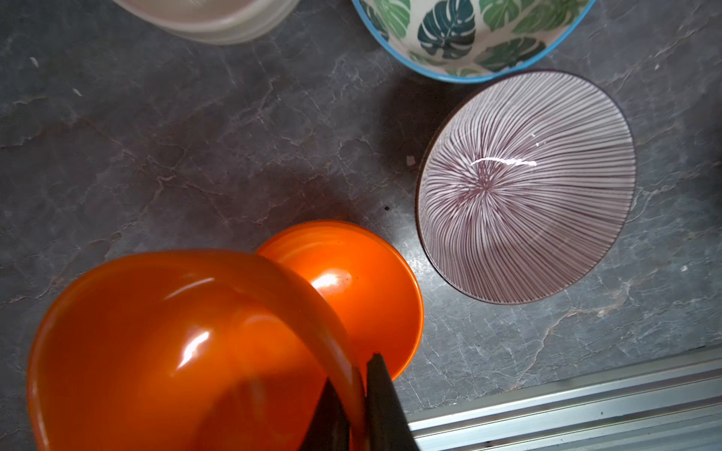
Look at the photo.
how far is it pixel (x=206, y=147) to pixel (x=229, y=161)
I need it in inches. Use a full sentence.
The segment joining pixel (x=206, y=147) and pixel (x=229, y=161) has a length of 0.7 inches.
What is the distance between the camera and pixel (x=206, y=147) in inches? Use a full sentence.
The camera is separated from pixel (x=206, y=147) by 7.1 inches.
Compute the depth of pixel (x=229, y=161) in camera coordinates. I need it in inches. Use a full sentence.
From the lens, pixel (x=229, y=161) is about 7.2 inches away.
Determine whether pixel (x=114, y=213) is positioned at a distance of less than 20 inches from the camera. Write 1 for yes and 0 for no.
1
